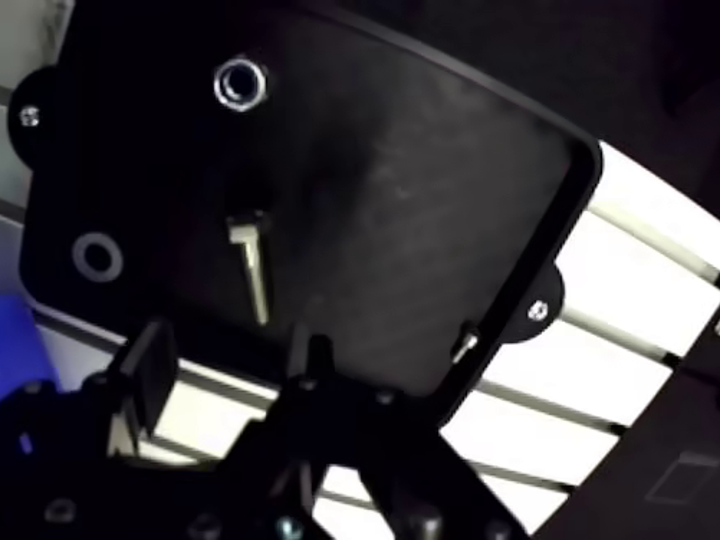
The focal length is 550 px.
Distance of the point at (203, 270) from the lens?
Answer:
~218 mm.
Camera-to-point at (201, 450) range?
Answer:
~267 mm.
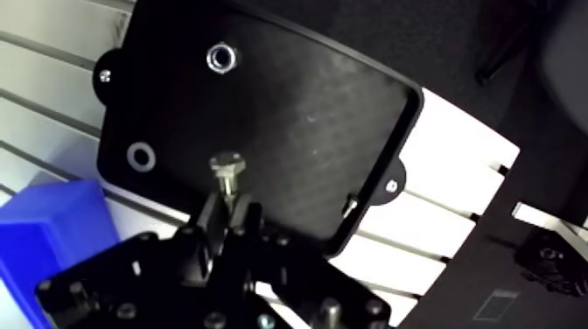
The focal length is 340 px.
Distance of the point at (72, 245) from the lens?
Answer:
~193 mm.
Camera-to-point at (458, 242) range?
Answer:
~276 mm.
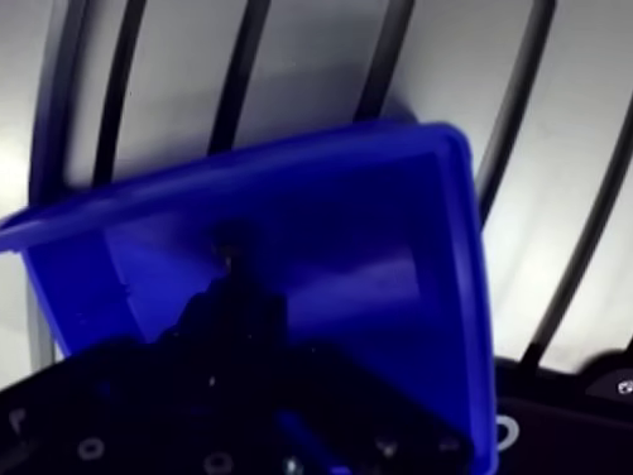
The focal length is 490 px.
Distance of the point at (632, 90) from the lens?
Answer:
~151 mm.
Camera-to-point at (167, 61) range?
Answer:
~172 mm.
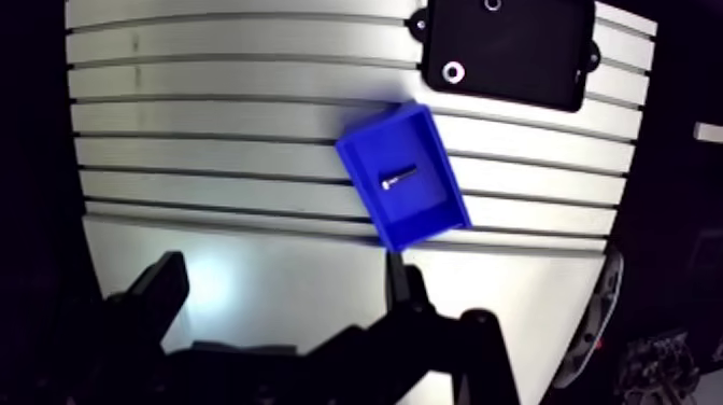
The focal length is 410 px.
Distance of the point at (308, 296) from the lens?
Answer:
~572 mm.
Camera-to-point at (40, 267) range?
Answer:
~912 mm.
